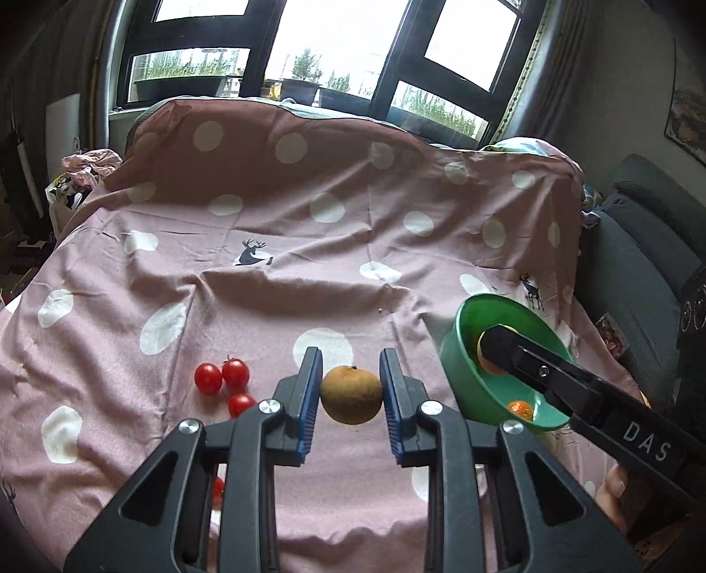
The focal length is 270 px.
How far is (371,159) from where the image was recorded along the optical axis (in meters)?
0.537

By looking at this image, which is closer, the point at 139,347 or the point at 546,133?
the point at 139,347

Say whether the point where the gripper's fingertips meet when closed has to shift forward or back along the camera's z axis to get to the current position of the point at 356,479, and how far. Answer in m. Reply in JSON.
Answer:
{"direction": "forward", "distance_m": 0.062}

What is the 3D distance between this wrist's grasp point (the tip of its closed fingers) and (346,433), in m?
0.139

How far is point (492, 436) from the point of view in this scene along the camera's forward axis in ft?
0.221

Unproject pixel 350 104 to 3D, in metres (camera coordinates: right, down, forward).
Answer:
(-0.017, -0.841, 1.027)

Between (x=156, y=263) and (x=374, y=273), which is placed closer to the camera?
(x=156, y=263)

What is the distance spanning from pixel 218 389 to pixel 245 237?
262 millimetres

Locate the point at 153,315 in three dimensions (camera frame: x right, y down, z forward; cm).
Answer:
(-22.4, 3.0, 24.1)

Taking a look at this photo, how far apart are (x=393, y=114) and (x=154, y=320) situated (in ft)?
4.242

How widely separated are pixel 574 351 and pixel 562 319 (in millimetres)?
103

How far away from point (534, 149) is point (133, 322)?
0.982 m

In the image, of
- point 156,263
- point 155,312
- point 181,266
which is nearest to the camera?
point 155,312

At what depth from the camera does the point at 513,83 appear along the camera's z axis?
89.2 centimetres

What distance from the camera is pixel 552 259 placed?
0.545 m

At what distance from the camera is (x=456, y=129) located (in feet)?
4.032

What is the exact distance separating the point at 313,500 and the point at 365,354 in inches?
6.69

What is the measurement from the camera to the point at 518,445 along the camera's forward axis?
0.057 meters

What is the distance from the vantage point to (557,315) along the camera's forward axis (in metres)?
0.519

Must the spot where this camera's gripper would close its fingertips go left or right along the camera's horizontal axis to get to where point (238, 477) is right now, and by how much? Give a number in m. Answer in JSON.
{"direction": "left", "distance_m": 0.027}

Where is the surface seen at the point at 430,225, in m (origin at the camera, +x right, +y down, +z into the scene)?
(0.162, -0.134, 0.550)

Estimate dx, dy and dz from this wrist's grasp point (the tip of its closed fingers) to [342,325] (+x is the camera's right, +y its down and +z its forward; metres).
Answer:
(-0.014, 0.010, 0.194)

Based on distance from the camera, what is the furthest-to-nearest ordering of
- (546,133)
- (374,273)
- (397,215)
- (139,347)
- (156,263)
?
(546,133)
(397,215)
(374,273)
(156,263)
(139,347)

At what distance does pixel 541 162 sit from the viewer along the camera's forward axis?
1.805 feet

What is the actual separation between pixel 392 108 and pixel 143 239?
118.8 centimetres

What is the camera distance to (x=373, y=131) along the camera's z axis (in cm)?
53.5
